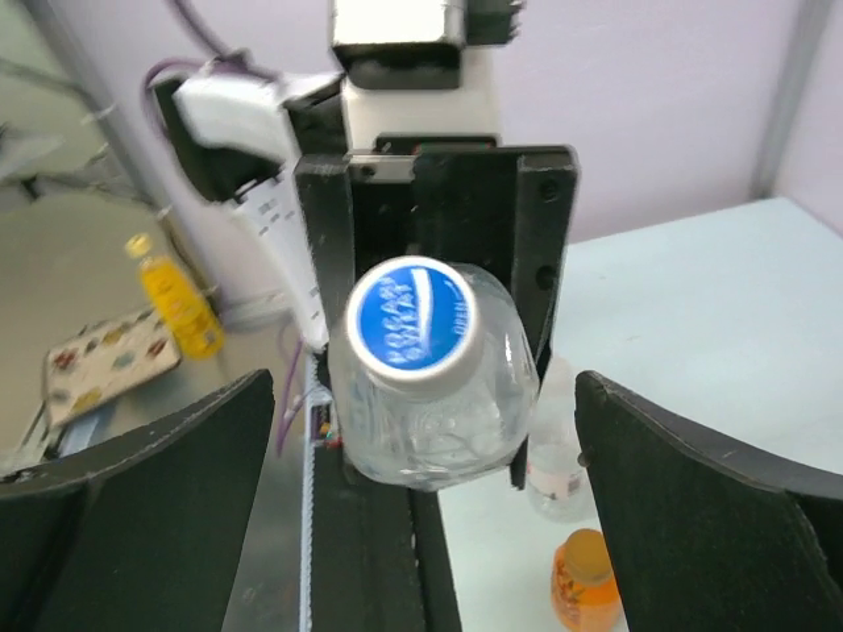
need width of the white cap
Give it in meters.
0.031 m
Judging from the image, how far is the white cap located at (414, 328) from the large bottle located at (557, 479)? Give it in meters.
0.421 m
